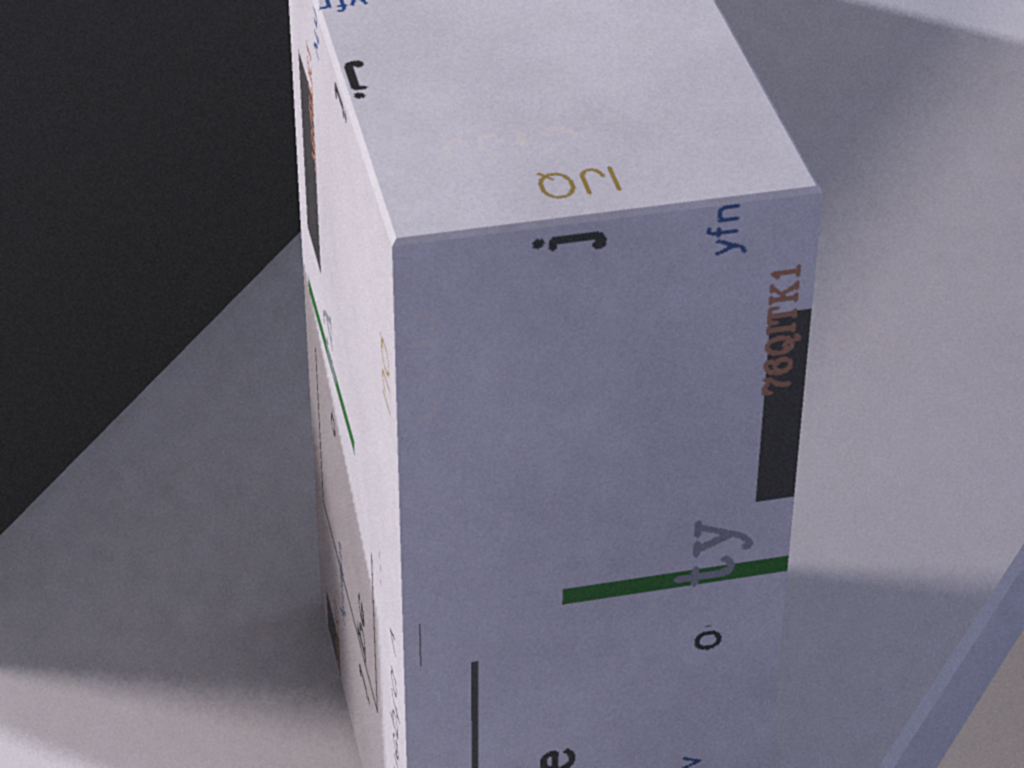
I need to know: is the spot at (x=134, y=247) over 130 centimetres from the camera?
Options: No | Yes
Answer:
No
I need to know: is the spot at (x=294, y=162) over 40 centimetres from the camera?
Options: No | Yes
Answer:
Yes
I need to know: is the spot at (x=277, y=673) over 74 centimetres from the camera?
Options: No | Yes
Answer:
No
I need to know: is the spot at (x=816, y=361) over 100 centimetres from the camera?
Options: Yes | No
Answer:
No
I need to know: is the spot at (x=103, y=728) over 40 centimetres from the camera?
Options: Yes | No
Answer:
Yes
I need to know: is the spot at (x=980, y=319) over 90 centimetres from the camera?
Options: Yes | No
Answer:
No
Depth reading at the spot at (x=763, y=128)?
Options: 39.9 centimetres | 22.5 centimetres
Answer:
39.9 centimetres
